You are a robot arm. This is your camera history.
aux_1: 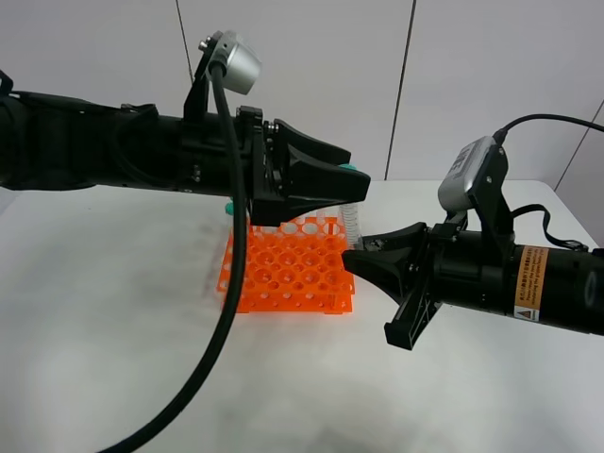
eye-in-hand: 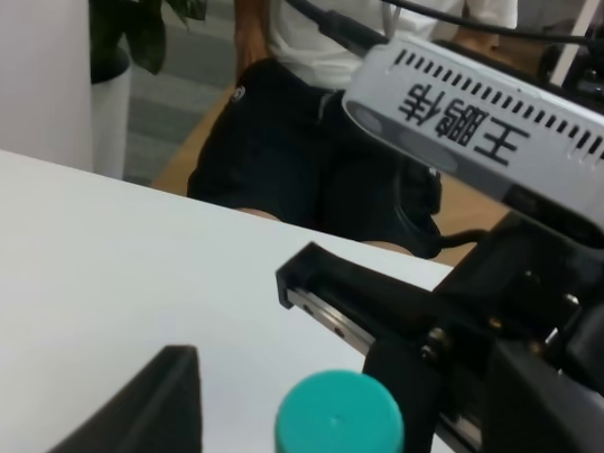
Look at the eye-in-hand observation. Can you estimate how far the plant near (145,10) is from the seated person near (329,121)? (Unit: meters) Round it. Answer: 0.57 meters
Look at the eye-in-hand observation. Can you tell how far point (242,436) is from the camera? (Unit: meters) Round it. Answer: 0.43 meters
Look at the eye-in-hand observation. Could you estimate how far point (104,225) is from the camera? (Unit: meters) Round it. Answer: 0.56 meters
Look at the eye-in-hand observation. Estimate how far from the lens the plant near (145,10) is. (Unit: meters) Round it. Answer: 1.34 meters
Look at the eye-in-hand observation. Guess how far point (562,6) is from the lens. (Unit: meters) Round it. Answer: 3.18 meters
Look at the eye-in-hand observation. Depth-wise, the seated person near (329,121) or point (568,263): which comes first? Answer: point (568,263)
